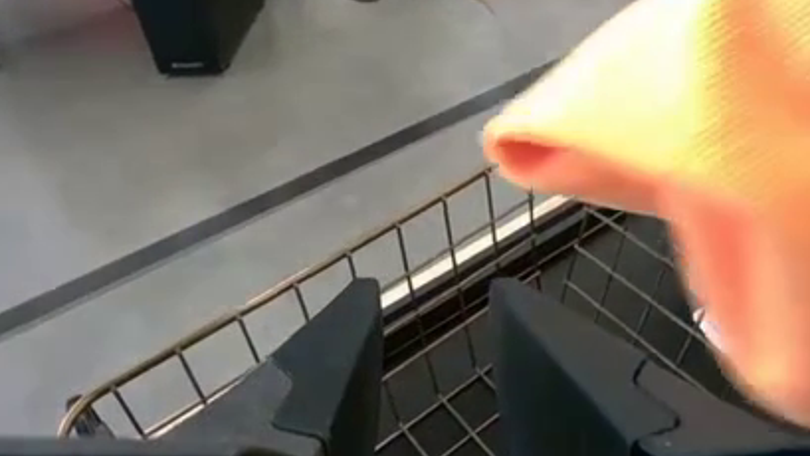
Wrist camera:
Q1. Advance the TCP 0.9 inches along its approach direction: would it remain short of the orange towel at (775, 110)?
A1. Yep.

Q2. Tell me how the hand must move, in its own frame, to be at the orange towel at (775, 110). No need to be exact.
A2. Shift 8 centimeters to the right, 2 centimeters up and 5 centimeters forward.

